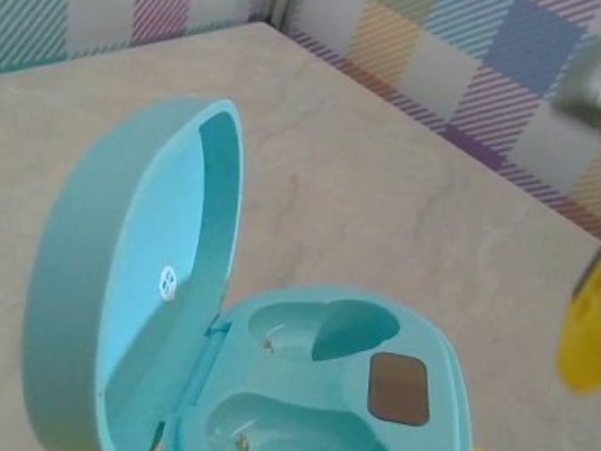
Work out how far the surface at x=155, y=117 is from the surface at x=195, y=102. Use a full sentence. The surface at x=155, y=117 and the surface at x=195, y=102 are 0.8 centimeters apart.
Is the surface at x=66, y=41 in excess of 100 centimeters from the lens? No
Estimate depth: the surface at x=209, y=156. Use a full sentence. Measured from the camera, the surface at x=209, y=156 is 10.2 centimeters away.
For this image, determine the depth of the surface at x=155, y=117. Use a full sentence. Judging by eye, the surface at x=155, y=117 is 7.9 centimeters from the camera.
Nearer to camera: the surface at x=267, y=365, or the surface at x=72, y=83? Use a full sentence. Depth-wise, of the surface at x=267, y=365 and the surface at x=72, y=83, the nearer is the surface at x=267, y=365.
